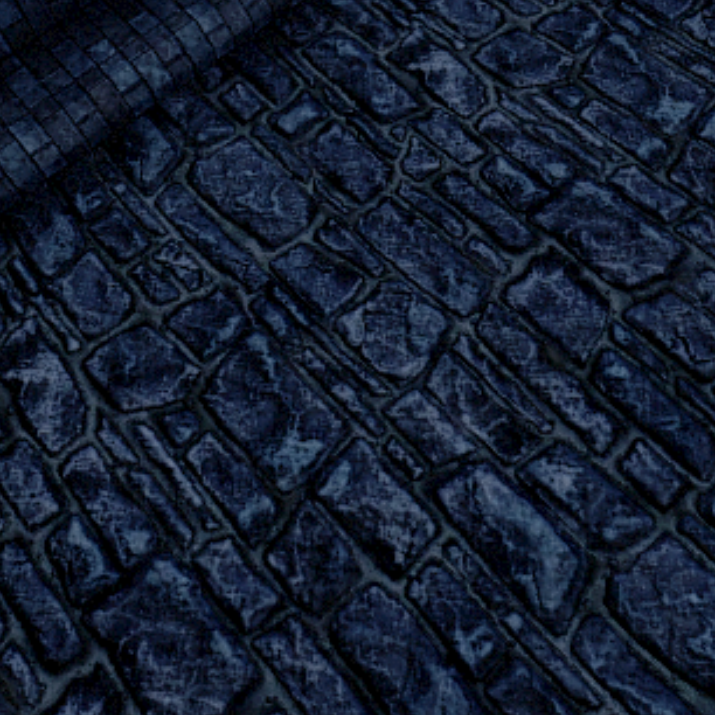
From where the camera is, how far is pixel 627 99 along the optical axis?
5110mm

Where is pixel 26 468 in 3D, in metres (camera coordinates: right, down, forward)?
(-1.91, 0.60, 4.42)

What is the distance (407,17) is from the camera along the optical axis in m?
5.34

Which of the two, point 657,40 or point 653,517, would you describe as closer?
point 653,517

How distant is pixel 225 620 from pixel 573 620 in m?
1.77

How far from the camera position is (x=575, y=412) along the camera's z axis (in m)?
4.50

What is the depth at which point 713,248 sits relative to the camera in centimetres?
478

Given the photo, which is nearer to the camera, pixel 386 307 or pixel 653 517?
pixel 653 517

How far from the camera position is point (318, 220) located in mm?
4857

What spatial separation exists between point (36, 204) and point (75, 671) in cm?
282

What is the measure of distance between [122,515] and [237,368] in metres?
1.02

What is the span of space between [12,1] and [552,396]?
428 centimetres

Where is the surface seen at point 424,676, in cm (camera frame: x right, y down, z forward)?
(31, 151, 414)

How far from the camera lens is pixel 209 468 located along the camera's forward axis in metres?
4.42

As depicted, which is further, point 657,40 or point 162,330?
point 657,40

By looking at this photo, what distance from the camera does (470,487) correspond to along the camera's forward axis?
439cm

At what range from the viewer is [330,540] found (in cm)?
431

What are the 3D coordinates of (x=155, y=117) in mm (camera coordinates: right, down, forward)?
(-1464, -1737, 5100)

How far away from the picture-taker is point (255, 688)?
412 cm

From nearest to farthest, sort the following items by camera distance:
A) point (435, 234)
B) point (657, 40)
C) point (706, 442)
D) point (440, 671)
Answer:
point (440, 671) < point (706, 442) < point (435, 234) < point (657, 40)

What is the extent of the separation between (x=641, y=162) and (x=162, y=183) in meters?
3.25

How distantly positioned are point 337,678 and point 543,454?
1574 millimetres

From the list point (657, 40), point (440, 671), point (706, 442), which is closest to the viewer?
point (440, 671)
